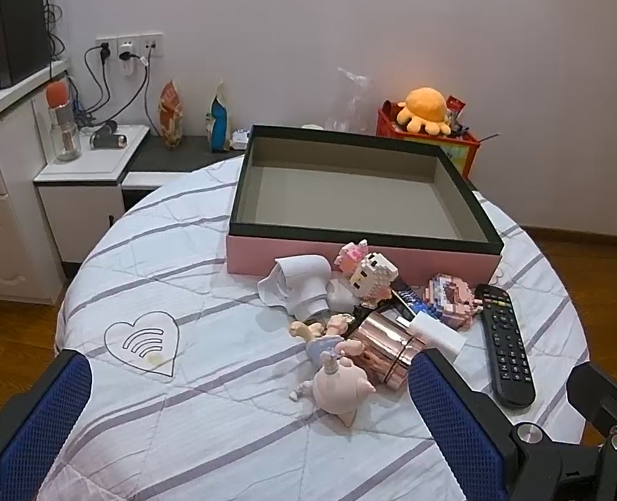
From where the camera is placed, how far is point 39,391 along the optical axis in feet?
0.238

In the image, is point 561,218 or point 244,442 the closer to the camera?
point 244,442

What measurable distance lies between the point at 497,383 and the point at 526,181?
161.6 centimetres

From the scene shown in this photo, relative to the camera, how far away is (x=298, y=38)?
44.67 inches

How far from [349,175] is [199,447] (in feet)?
1.365

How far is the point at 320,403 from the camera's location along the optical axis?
0.260 meters

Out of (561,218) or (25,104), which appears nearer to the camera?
(25,104)

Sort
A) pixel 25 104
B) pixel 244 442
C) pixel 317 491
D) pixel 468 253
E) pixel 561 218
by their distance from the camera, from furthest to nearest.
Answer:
pixel 561 218
pixel 25 104
pixel 468 253
pixel 244 442
pixel 317 491

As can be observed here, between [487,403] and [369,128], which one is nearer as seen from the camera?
[487,403]

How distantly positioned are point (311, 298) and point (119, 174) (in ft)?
3.010

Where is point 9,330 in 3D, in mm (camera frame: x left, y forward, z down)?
(1007, 998, 288)

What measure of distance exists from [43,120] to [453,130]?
1.356 metres

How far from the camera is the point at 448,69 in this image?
4.047 feet

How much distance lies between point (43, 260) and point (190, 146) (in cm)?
64.2

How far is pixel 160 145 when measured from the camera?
1.220m

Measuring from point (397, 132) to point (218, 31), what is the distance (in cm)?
66.9

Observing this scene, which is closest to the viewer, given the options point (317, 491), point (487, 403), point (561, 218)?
point (487, 403)

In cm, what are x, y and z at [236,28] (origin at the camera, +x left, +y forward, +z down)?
(21.4, 109.3, -72.9)

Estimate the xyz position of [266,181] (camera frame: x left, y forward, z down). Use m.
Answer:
(0.055, 0.502, -0.091)

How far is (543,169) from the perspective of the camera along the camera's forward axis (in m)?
1.540

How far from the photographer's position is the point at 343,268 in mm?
346

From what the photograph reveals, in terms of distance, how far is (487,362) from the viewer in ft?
1.044

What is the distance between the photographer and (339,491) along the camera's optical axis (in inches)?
8.63
